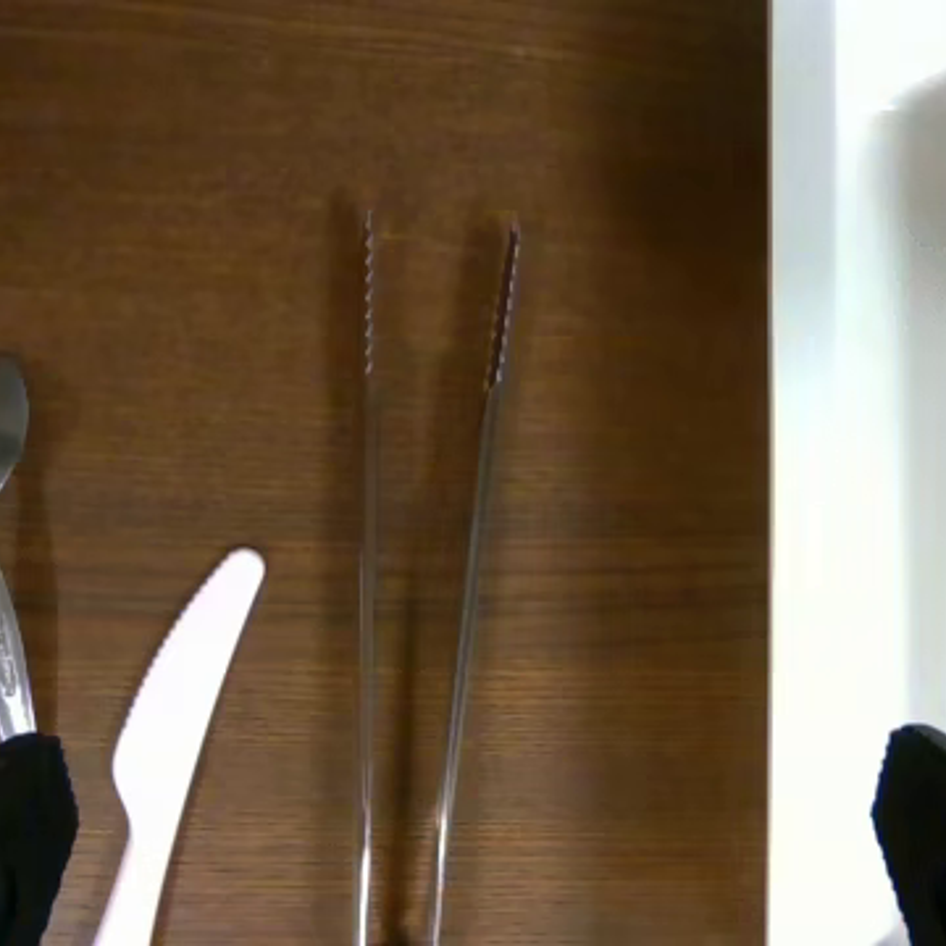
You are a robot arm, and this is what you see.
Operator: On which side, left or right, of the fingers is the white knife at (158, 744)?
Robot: Left
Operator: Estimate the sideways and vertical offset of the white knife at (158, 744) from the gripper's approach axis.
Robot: Left 89 millimetres, then down 100 millimetres
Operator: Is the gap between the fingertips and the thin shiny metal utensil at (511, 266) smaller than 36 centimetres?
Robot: Yes
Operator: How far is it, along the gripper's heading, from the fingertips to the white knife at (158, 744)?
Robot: 109 millimetres
